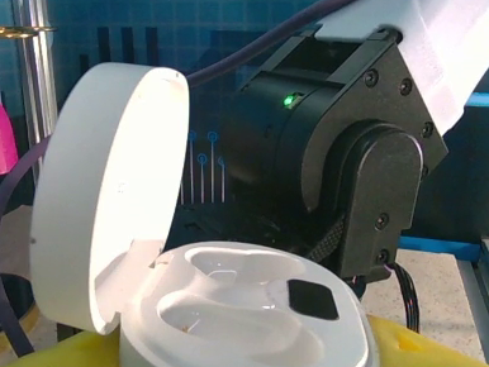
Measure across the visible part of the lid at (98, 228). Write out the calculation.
Actual span ≈ 4.5 cm
Edges: (77, 328), (134, 66)
Span in the image = sqrt((134 - 77)^2 + (328 - 66)^2) = 268 px
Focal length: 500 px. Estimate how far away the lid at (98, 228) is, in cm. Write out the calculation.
Distance from the camera = focal length * actual span / span in the image = 500 * 4.5 / 268 = 8.4 cm
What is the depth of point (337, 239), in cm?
17.1
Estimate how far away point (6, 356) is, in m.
0.476
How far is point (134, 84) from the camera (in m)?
0.083
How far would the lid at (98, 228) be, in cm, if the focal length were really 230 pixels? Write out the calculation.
Distance from the camera = focal length * actual span / span in the image = 230 * 4.5 / 268 = 3.9 cm
